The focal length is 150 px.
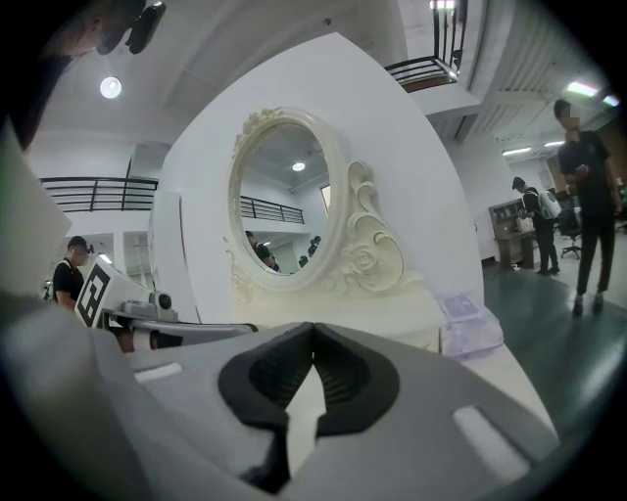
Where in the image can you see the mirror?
(283, 201)

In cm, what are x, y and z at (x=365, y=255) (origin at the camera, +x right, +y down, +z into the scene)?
(11.3, 1.1, 31.6)

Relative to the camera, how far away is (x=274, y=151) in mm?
496

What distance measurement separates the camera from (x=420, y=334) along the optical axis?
0.606ft

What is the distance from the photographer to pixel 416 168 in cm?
28.5

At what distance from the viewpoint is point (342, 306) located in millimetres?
369

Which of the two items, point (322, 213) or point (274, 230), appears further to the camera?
point (274, 230)

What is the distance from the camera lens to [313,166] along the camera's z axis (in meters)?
0.42

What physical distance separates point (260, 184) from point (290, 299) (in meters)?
0.46

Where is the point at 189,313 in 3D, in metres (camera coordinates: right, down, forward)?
(-1.073, 0.539, 0.991)

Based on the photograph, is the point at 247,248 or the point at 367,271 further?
the point at 247,248

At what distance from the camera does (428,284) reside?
0.935 ft

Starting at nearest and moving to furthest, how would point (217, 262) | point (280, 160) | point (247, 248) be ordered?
point (280, 160) < point (247, 248) < point (217, 262)

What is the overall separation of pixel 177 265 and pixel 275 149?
1266 mm

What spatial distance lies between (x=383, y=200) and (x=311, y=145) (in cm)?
28.4

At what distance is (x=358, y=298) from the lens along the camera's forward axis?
353 millimetres

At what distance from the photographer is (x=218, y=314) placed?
0.80 m

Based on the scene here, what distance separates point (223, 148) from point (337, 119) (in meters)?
0.68
